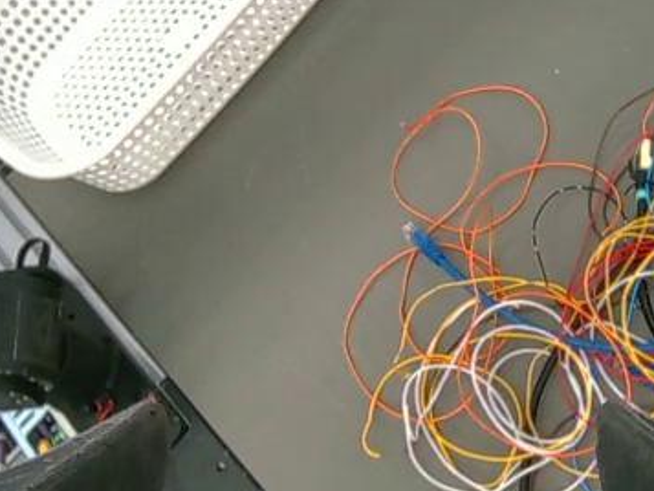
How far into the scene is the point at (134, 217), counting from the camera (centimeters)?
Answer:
64.4
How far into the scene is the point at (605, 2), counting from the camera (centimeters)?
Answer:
55.2
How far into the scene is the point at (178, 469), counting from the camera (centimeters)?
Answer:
53.6
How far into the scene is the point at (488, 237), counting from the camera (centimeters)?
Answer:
51.6
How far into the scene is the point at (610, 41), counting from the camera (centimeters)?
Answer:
53.8
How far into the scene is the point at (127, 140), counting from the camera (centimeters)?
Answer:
57.9
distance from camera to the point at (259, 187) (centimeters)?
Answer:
60.7
